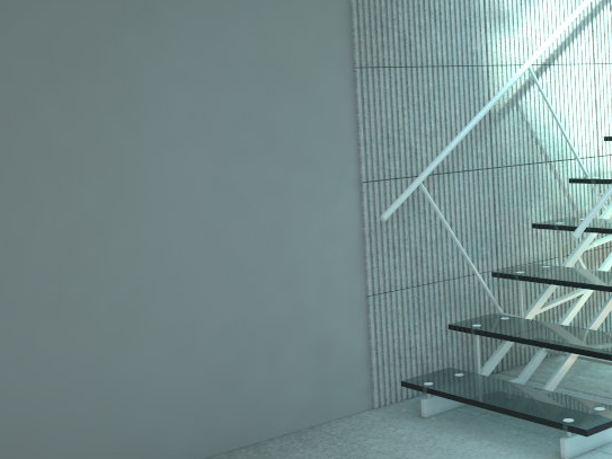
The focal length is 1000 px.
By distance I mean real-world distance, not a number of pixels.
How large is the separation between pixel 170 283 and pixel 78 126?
1.82 ft

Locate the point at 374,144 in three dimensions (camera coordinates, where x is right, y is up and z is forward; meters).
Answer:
(0.24, 0.30, 3.54)

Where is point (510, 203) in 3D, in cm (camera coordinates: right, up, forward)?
(81, 10, 394)

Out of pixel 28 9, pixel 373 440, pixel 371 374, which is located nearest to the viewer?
pixel 28 9

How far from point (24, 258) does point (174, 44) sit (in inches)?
30.5

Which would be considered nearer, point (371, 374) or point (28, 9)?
point (28, 9)

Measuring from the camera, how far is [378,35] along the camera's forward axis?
11.5ft

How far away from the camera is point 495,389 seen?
333cm

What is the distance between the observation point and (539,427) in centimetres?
325

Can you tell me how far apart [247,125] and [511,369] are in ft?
5.03

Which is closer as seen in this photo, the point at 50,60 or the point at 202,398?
the point at 50,60

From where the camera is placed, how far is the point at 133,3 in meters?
3.01

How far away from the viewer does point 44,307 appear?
2.92 metres

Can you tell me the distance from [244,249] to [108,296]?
469 mm

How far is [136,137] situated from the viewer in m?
3.04

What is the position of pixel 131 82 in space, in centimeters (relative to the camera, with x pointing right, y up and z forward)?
(-52, 44, 302)

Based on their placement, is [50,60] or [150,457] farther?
[150,457]

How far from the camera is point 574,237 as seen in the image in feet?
9.00

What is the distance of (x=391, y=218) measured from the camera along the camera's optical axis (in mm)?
3608

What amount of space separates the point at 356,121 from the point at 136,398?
118 centimetres

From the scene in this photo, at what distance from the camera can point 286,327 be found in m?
3.39

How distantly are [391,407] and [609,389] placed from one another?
31.3 inches

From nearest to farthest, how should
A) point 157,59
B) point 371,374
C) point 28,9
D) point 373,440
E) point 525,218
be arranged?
1. point 28,9
2. point 157,59
3. point 373,440
4. point 371,374
5. point 525,218
